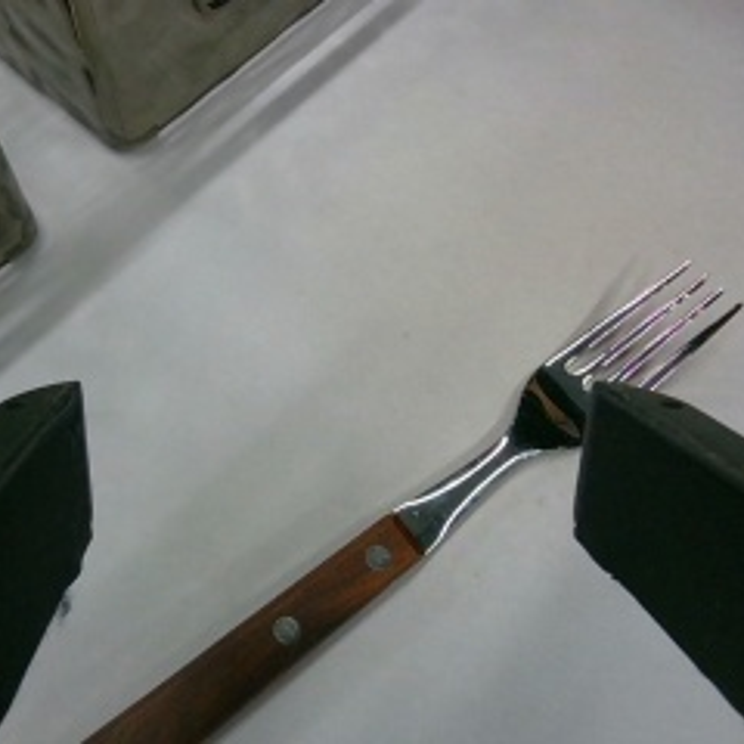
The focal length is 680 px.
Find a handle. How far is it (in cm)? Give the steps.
Location: (212, 689)
Edges: (240, 627), (277, 677)
Span in pixels = sqrt((277 - 240)**2 + (677 - 627)**2) = 62 px
True span ~ 1.4 cm
Depth = focal length * true span / span in pixels = 680 * 1.4 / 62 = 15.4 cm
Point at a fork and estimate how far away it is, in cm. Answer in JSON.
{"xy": [637, 348], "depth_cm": 18.9}
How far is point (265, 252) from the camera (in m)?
0.199
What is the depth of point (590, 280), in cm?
19.8
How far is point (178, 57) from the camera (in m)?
0.195
